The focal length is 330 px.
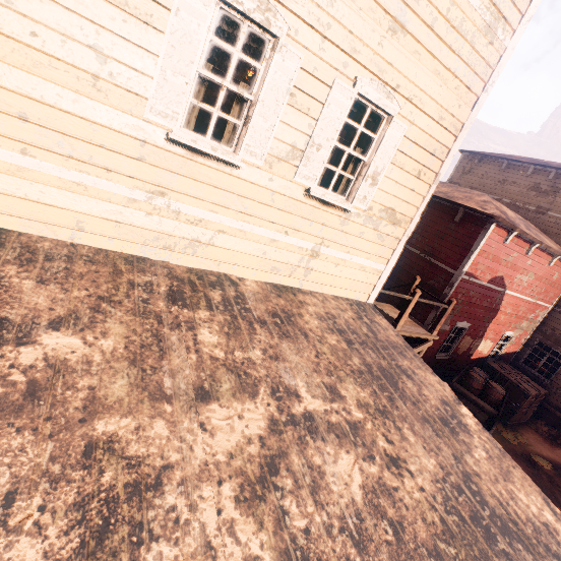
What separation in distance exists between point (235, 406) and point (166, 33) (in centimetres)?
369

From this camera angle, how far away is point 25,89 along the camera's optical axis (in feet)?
10.0

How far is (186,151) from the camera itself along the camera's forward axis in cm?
386

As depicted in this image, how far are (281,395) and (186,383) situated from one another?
3.12 ft

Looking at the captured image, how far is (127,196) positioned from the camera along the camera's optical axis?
385 cm

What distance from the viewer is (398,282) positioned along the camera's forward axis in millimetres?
12875

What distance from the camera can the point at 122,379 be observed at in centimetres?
264

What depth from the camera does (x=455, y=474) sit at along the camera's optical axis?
11.4 feet

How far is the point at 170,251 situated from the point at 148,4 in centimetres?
263

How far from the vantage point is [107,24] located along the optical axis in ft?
10.0

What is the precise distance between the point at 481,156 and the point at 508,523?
71.1 ft

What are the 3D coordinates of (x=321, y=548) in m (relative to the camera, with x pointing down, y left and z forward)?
(1.82, -0.28, 2.26)

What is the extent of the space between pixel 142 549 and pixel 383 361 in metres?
3.75

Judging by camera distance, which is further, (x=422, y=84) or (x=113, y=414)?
(x=422, y=84)

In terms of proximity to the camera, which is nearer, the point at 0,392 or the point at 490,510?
the point at 0,392

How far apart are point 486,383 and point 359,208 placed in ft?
33.5

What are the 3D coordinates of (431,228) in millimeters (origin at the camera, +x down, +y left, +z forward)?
(-1967, -5647, 12078)

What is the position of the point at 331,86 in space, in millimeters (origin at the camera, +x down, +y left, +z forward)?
(-2512, -665, 4153)

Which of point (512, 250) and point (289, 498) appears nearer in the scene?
point (289, 498)

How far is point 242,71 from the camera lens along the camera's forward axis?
10.7 m

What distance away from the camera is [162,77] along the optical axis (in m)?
3.38

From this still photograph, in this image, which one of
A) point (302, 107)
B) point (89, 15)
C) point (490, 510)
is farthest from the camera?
point (302, 107)

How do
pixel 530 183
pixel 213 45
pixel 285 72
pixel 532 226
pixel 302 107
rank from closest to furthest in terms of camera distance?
pixel 285 72, pixel 302 107, pixel 213 45, pixel 532 226, pixel 530 183
